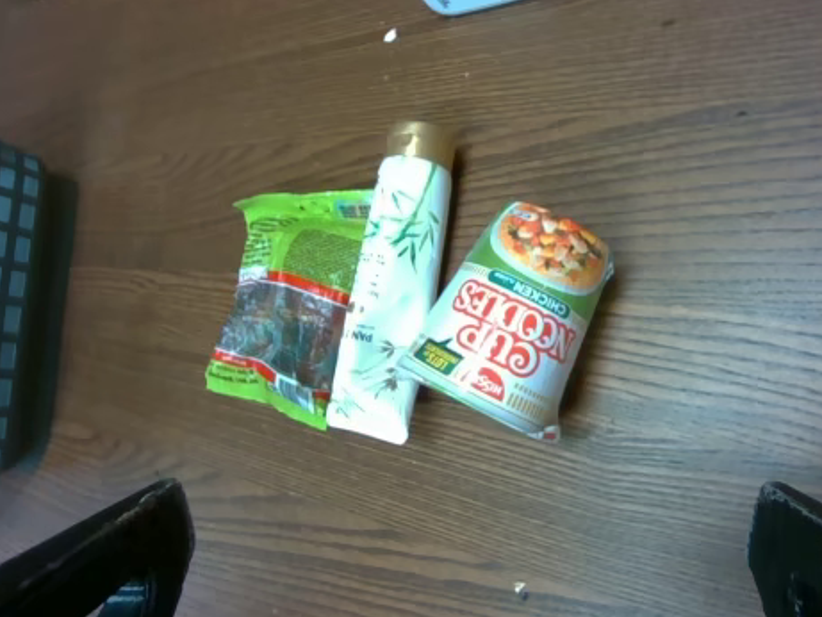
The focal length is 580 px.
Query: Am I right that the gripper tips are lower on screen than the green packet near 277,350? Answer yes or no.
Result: Yes.
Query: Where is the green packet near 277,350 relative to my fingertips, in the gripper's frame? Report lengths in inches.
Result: Left 5.5 inches, down 5.4 inches and forward 11.6 inches.
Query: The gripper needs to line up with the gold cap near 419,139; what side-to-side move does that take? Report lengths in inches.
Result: Left 1.3 inches.
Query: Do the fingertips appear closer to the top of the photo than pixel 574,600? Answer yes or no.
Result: Yes.
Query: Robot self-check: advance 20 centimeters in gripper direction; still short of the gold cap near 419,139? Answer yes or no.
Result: Yes.
